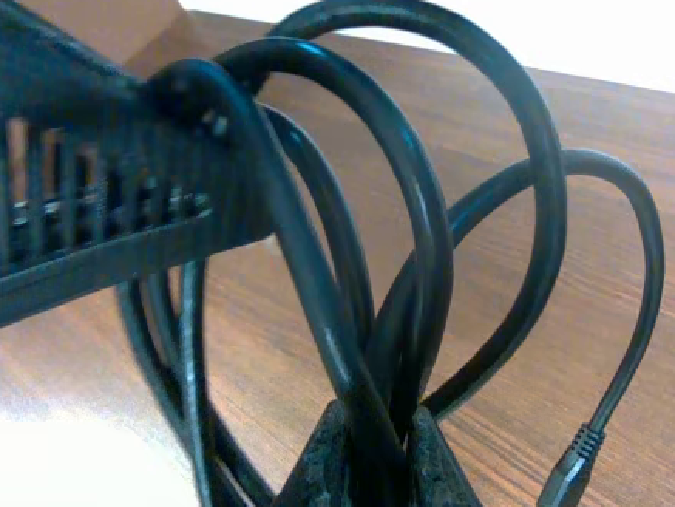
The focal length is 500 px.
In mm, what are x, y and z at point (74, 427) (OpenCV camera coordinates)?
(-256, 171, 520)

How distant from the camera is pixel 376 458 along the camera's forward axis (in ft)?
0.252

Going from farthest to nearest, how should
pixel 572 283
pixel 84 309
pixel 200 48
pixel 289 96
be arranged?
pixel 200 48
pixel 289 96
pixel 84 309
pixel 572 283

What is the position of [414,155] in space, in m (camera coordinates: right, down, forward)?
(0.014, -0.017, 0.088)

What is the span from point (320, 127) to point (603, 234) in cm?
36.6

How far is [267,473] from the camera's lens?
417 millimetres

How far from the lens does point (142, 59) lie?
0.929 m

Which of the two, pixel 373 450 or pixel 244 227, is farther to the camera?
pixel 244 227

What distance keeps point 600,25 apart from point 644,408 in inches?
14.55

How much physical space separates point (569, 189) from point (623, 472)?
25.1cm

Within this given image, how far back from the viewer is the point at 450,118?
1.854 ft

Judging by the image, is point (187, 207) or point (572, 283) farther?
point (572, 283)

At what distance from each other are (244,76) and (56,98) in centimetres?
3.1

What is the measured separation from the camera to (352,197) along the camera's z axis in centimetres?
55.3

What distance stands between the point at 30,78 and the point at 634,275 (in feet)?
1.397

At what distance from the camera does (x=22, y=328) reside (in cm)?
63.2

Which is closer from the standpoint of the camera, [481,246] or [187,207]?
[187,207]

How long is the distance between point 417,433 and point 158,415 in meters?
0.465

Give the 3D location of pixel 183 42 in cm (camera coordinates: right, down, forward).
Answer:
(-26.8, -37.0, 90.9)

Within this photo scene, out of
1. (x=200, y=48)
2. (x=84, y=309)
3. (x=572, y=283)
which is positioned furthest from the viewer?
(x=200, y=48)

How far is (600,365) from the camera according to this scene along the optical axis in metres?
0.362

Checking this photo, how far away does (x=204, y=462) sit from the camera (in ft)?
0.393

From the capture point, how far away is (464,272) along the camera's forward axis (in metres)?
0.449
